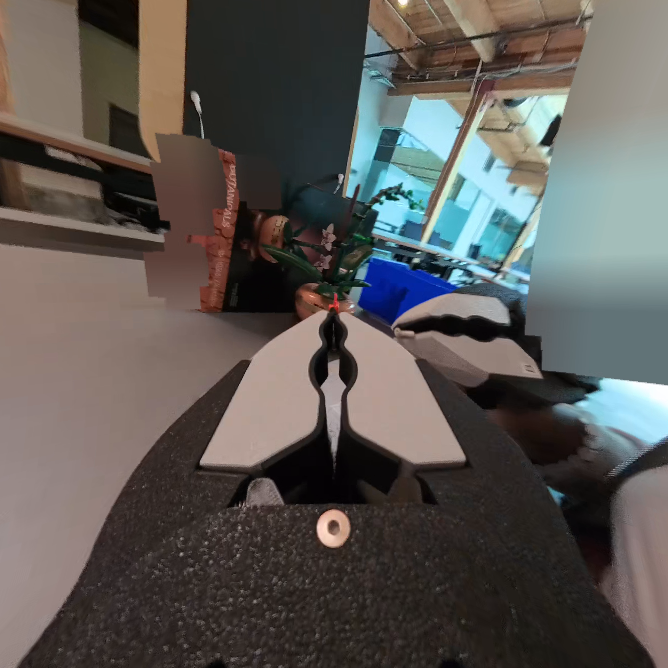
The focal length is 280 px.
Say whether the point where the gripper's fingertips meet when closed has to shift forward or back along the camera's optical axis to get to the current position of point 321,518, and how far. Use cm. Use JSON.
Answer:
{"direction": "back", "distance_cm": 9.3}

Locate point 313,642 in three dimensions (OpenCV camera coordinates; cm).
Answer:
(-0.3, 4.2, 3.8)

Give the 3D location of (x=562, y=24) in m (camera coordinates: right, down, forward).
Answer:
(2.228, -3.019, 2.734)

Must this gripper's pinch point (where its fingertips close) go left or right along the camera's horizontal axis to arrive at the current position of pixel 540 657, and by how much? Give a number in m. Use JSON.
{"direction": "right", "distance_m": 0.027}

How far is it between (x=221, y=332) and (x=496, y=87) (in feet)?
17.55

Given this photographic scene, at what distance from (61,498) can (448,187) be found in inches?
210.79

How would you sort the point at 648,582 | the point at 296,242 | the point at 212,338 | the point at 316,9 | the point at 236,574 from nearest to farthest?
the point at 236,574 < the point at 648,582 < the point at 212,338 < the point at 296,242 < the point at 316,9

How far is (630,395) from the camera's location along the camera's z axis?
3.21 meters

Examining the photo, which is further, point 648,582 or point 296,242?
point 296,242

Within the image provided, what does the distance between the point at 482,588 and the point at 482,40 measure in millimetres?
5363

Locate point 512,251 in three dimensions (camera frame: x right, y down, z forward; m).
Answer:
(2.686, -1.237, 4.214)

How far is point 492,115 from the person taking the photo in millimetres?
4704

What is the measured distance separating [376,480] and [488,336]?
5.90 inches

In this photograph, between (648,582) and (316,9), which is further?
(316,9)

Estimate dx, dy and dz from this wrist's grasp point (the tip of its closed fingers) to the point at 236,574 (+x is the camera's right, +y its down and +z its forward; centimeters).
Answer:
(-1.6, 4.7, -10.0)

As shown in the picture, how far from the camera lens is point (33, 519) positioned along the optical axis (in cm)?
13.4

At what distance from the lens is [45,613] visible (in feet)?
0.36

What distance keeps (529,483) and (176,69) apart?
517 mm

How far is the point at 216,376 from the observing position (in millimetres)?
267

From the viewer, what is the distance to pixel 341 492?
17.7cm

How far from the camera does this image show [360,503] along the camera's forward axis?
173 mm

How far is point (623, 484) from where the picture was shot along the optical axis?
21.5 cm

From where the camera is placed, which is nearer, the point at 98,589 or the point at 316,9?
the point at 98,589

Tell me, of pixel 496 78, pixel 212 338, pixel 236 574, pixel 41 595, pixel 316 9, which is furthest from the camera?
pixel 496 78

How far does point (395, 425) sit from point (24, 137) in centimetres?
186.0

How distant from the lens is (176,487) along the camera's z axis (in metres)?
0.06

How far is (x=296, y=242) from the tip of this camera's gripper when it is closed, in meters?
0.29
